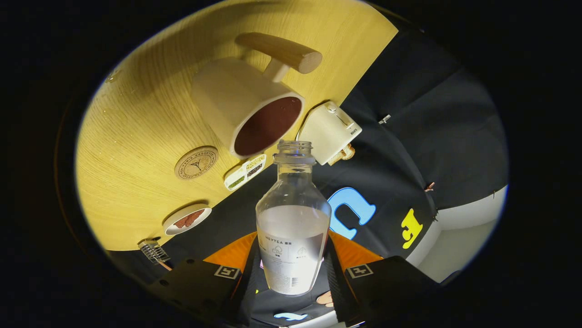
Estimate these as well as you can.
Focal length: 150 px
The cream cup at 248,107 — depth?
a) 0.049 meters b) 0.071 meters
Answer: b
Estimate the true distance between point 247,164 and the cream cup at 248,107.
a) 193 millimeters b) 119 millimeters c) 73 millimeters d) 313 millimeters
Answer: d
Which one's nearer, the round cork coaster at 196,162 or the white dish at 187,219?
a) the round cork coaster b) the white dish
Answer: a
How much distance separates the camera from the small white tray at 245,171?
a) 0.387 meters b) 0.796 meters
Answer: a
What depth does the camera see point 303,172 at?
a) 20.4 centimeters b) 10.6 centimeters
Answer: b
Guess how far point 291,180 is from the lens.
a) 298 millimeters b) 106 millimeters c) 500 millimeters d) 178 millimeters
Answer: b
